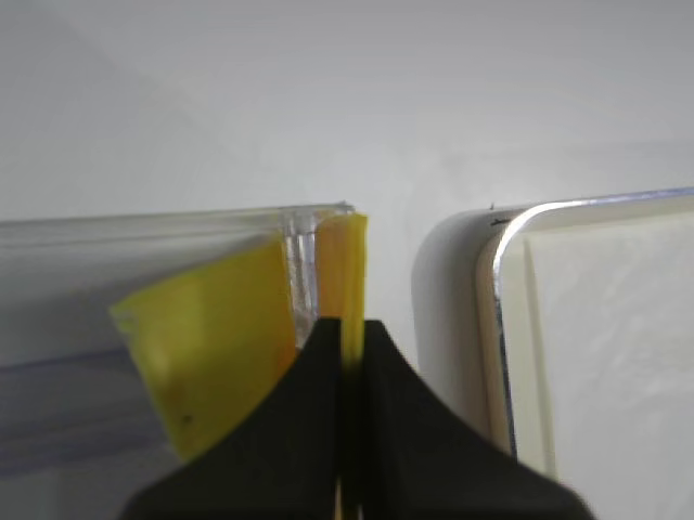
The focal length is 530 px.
<question>Report the point-to-point distance between the cream tray at [492, 283] and the spot at [64, 134]. Answer in cm.</question>
<answer>Close to 16.1 centimeters.</answer>
<question>Need depth of the spot at [195, 76] from the camera. Answer in cm.</question>
<answer>It's roughly 18.9 centimeters from the lens.</answer>
<question>Is the spot at [64, 134] in excess of 40 centimeters from the lens? Return a boolean.</question>
<answer>False</answer>
